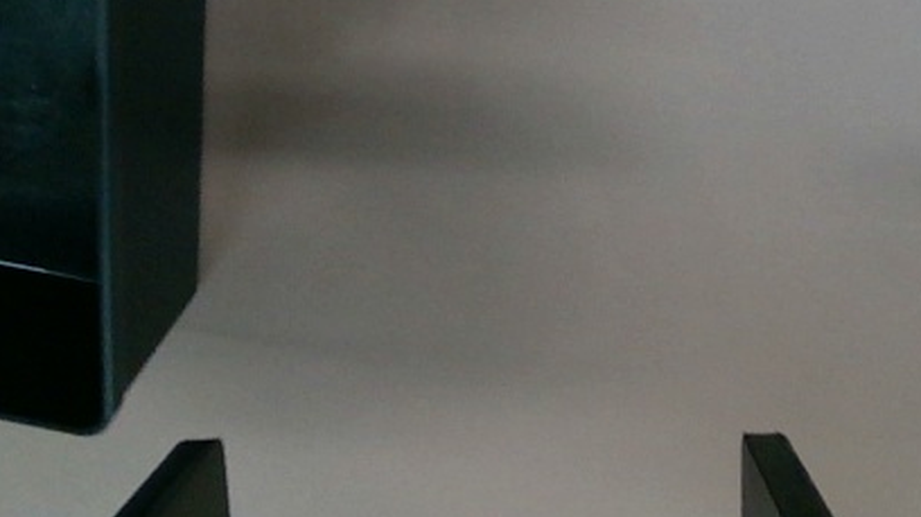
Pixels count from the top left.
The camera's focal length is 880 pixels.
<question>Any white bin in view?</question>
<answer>Nope</answer>
